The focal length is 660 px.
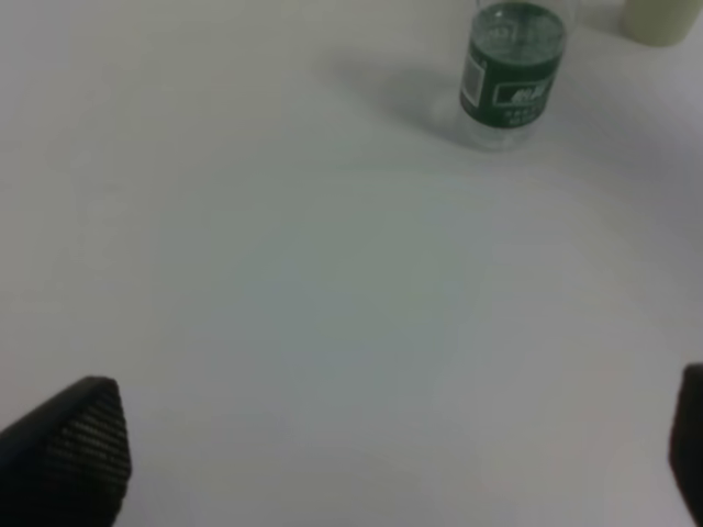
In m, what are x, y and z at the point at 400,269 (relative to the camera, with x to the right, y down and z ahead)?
(0.023, 0.001, 0.363)

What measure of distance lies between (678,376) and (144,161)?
1.048 feet

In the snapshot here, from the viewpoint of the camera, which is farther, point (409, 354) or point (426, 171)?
point (426, 171)

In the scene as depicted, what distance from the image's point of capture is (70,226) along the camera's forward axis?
0.375 meters

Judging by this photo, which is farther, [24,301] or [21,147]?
[21,147]

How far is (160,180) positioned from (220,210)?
4.4 centimetres

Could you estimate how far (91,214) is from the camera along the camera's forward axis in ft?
1.251

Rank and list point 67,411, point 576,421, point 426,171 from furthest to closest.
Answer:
point 426,171, point 576,421, point 67,411

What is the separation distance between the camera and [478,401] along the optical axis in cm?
31.7

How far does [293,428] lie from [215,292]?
88 millimetres

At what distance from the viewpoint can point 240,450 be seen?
298 millimetres

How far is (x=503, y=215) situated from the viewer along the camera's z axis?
0.389m

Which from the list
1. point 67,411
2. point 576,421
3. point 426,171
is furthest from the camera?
point 426,171

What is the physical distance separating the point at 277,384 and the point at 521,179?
0.197 meters

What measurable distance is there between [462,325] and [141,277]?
0.562ft

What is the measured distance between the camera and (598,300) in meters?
0.354

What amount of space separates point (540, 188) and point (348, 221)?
0.119 metres

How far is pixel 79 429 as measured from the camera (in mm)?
107

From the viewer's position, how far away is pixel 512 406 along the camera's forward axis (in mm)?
316

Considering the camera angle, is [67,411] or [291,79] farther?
[291,79]

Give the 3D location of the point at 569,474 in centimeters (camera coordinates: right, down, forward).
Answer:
(9.4, 9.1, 29.7)

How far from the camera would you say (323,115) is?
437 mm

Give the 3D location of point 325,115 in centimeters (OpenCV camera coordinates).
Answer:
(-2.1, -10.0, 43.7)
